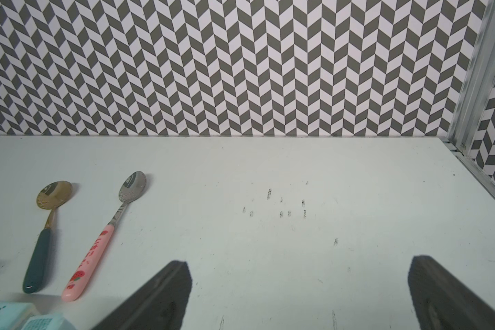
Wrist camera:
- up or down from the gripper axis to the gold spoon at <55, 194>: down
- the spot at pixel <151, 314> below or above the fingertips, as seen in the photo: below
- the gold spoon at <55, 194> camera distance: 0.333 m
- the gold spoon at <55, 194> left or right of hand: left
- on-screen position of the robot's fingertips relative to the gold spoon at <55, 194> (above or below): below
